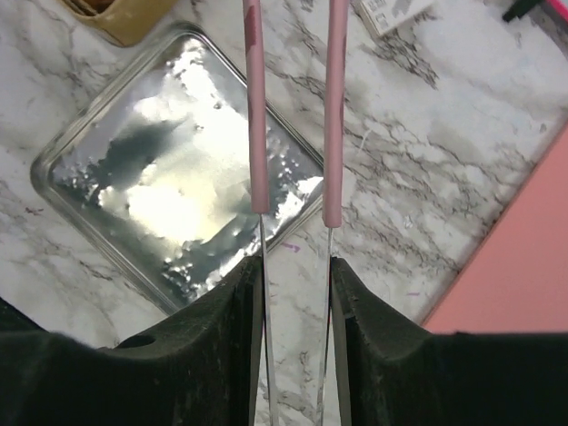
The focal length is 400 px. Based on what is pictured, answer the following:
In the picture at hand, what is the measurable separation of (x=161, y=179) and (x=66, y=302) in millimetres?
134

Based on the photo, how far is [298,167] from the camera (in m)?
0.333

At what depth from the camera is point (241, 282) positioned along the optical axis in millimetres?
114

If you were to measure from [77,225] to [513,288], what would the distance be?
383 mm

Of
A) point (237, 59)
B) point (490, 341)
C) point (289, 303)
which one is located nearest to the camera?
point (490, 341)

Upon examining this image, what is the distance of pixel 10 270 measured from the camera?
343mm

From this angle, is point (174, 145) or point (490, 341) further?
point (174, 145)

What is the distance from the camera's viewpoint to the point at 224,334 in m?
0.082

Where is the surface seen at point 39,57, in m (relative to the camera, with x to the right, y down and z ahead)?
(-0.194, -0.123, 0.326)

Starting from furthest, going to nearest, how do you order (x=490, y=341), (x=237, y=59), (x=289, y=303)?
1. (x=289, y=303)
2. (x=237, y=59)
3. (x=490, y=341)

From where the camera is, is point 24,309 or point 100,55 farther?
point 24,309

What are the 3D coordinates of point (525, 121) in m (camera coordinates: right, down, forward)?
(0.212, -0.081, 0.330)

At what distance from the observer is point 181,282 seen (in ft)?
1.123

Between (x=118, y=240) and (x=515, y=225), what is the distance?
1.128 ft

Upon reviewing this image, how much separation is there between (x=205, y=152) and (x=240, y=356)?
0.838 feet

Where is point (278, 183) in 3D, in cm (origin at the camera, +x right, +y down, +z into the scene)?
(-0.4, -2.4, 33.4)

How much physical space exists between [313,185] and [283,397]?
193 millimetres

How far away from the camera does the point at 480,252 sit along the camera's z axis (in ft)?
1.086

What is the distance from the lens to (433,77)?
32.7cm

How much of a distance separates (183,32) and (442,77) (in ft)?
0.712

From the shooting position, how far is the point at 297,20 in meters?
0.322

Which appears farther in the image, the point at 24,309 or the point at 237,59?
the point at 24,309

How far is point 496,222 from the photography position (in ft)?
1.110
